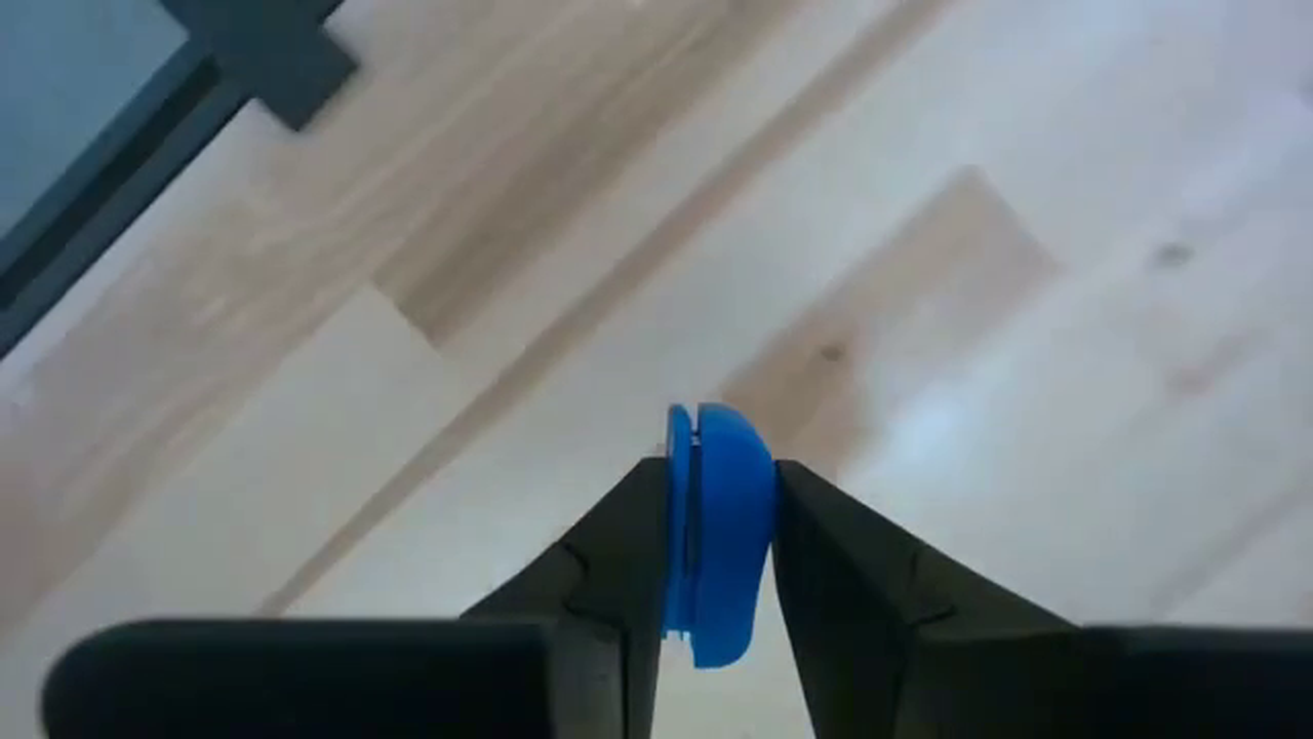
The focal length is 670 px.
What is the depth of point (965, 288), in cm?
17.5
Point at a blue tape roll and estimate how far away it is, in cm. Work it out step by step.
Pixel: (710, 528)
Endpoints: (716, 668), (722, 405)
Size in pixels = sqrt((722 - 716)**2 + (668 - 405)**2) = 263 px
Actual size ~ 3.9 cm
Distance = focal length * actual size / size in pixels = 670 * 3.9 / 263 = 9.9 cm
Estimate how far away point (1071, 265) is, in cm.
17.4
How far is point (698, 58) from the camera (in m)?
0.168
